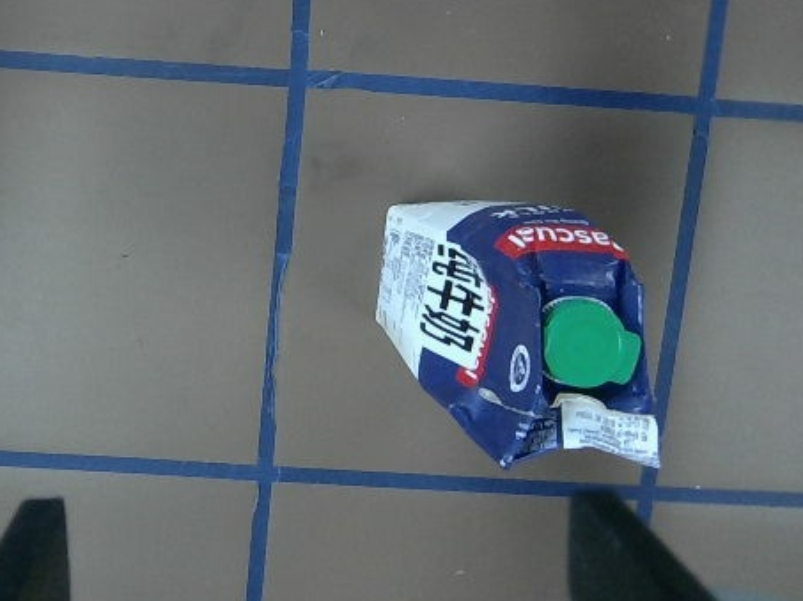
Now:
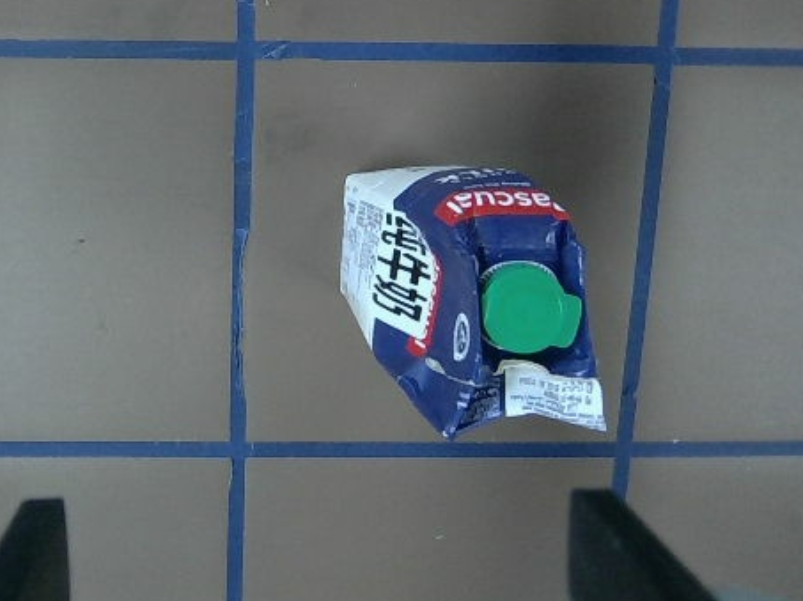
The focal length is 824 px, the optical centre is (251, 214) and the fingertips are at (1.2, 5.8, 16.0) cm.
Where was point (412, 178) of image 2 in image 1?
[464, 211]
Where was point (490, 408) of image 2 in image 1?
[547, 440]
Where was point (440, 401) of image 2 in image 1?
[496, 431]
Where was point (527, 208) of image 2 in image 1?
[587, 245]
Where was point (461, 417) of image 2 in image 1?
[519, 447]
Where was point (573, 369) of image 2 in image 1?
[630, 405]
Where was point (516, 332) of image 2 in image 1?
[576, 366]
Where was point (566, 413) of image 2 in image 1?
[622, 449]
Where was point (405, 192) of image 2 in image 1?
[459, 224]
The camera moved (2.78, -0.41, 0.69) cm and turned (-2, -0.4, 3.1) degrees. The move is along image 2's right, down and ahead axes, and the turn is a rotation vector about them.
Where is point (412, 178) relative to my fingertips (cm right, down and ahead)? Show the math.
Match in image 1: (464, 211)
Lens distortion: small
With the camera's turn undone = (464, 211) rotated by (2, 0.4, -3.1) degrees = (469, 170)
Shift in x = 469 - 412 = 57 px
Pixels from centre = 469 - 251 = 218 px
Depth = (focal length × move right - pixels from centre × move ahead) / shift = (824 × 2.78 - 218 × 0.69) / 57 = (2290.72 - 150.42) / 57 = 2140.3 / 57 = 37.5 cm
Right of the camera = (x - centre x) × depth / focal length = (412 - 251) × 37.5 / 824 = 7.3 cm
Down from the camera = (y - centre y) × depth / focal length = (178 - 214) × 37.5 / 824 = -1.6 cm
Offset = (right, down, depth) - fingertips = (7.3, -1.6, 37.5) - (1.2, 5.8, 16.0) = (6.1, -7.4, 21.5) cm
Between the fingers? no
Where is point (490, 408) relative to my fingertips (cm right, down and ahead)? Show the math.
Match in image 1: (547, 440)
Lens distortion: small
With the camera's turn undone = (547, 440) rotated by (2, 0.4, -3.1) degrees = (562, 394)
Shift in x = 562 - 490 = 72 px
Pixels from centre = 562 - 251 = 311 px
Depth = (focal length × move right - pixels from centre × move ahead) / shift = (824 × 2.78 - 311 × 0.69) / 72 = (2290.72 - 214.59) / 72 = 2076.13 / 72 = 28.8 cm
Right of the camera = (x - centre x) × depth / focal length = (490 - 251) × 28.8 / 824 = 8.4 cm
Down from the camera = (y - centre y) × depth / focal length = (408 - 214) × 28.8 / 824 = 6.8 cm
Offset = (right, down, depth) - fingertips = (8.4, 6.8, 28.8) - (1.2, 5.8, 16.0) = (7.2, 1.0, 12.8) cm
Between the fingers? no
